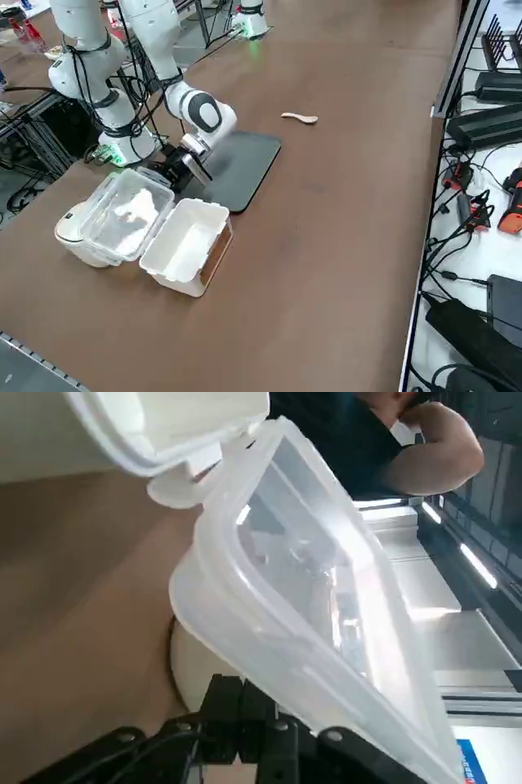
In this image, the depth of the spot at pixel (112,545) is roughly 218 millimeters.
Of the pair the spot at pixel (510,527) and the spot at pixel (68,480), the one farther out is the spot at pixel (510,527).
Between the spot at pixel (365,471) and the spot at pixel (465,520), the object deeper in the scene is the spot at pixel (465,520).
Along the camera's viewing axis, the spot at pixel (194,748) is 93 millimeters out.
